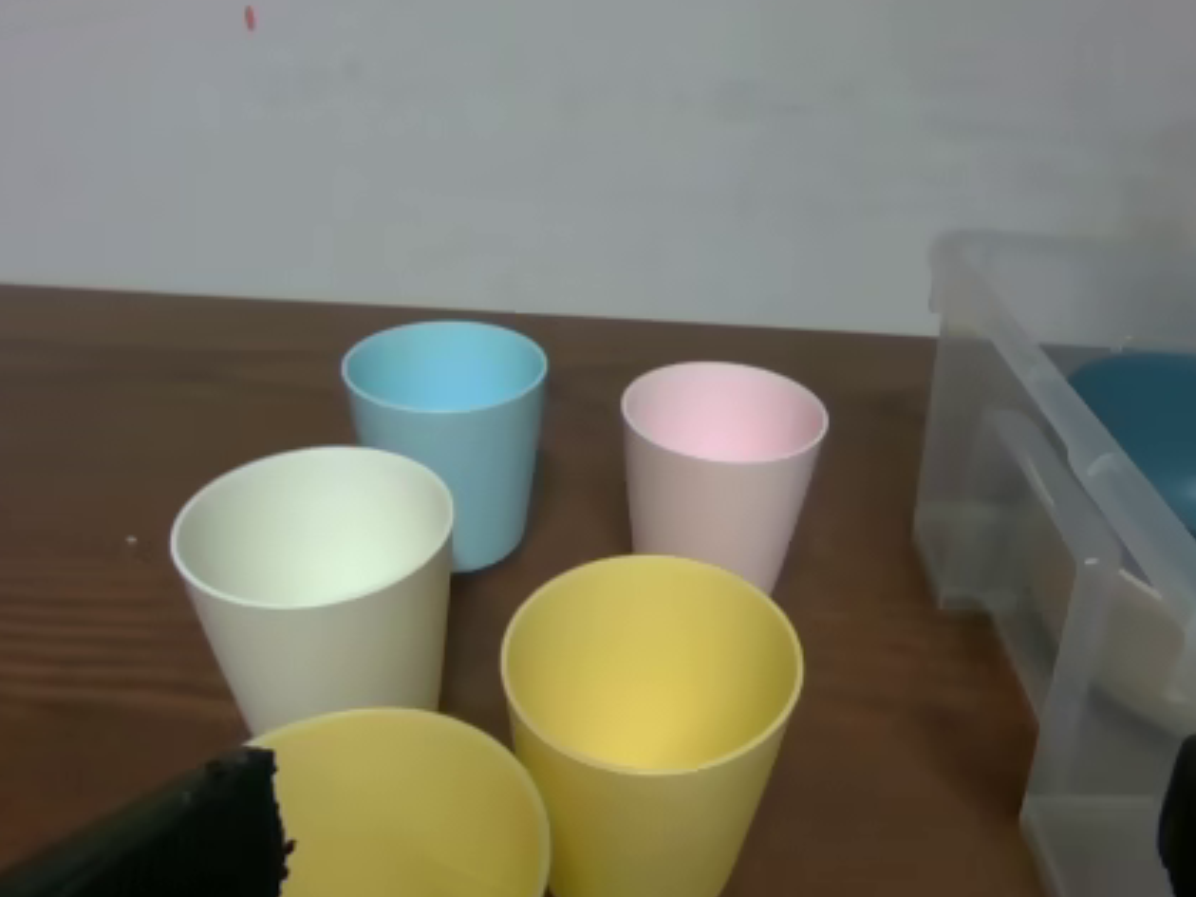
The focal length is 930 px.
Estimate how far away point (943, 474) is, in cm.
39.0
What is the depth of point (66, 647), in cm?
32.5
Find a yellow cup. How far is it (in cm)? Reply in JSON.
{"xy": [650, 647], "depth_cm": 27.5}
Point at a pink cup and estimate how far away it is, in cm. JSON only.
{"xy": [727, 422], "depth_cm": 37.4}
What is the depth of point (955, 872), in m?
0.28
